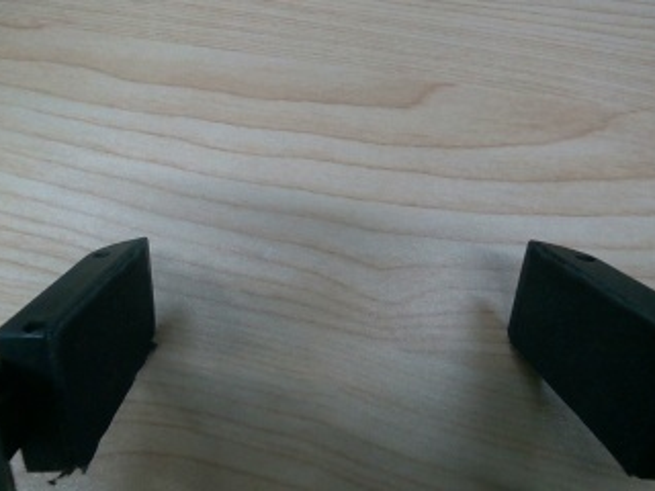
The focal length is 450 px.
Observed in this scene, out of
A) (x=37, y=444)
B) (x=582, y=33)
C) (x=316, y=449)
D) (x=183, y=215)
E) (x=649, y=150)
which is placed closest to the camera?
(x=37, y=444)

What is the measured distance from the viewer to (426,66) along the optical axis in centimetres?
14.5

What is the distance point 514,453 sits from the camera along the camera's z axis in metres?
0.094

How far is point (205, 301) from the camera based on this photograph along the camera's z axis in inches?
4.05

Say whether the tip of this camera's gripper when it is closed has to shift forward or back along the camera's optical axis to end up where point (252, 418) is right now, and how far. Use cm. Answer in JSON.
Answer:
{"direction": "back", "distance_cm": 2.1}

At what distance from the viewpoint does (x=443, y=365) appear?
0.101 m

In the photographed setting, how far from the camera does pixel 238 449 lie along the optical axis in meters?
0.089

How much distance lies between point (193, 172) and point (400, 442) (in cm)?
8.4

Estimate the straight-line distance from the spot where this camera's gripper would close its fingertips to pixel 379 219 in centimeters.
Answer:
2.0

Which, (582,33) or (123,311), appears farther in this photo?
(582,33)

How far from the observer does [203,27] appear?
148mm

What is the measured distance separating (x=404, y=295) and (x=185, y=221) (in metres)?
0.058

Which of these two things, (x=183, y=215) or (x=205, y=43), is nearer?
(x=183, y=215)

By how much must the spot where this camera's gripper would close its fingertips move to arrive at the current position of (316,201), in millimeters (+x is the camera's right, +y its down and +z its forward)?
(-2, -18, 5)

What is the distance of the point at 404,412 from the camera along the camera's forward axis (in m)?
0.095

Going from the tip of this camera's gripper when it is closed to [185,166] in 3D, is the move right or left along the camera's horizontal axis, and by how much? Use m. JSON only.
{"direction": "left", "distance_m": 0.038}

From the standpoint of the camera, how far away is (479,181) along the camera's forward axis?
4.91 inches

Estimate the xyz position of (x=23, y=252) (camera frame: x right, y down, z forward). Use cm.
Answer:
(-7.6, 0.2, 10.5)

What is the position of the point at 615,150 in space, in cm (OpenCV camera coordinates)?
(8.1, -2.7, 13.3)

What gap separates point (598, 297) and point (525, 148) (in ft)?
0.228

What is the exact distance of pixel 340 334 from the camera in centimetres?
10.2

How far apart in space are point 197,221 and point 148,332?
0.032 meters

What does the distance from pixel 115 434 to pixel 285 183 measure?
72 mm

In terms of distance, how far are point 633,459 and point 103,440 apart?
0.093 m

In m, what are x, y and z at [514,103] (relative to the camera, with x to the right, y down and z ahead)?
(0.056, -0.043, 0.139)

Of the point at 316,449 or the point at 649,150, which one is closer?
the point at 316,449

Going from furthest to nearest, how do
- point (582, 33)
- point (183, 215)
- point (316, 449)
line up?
1. point (582, 33)
2. point (183, 215)
3. point (316, 449)
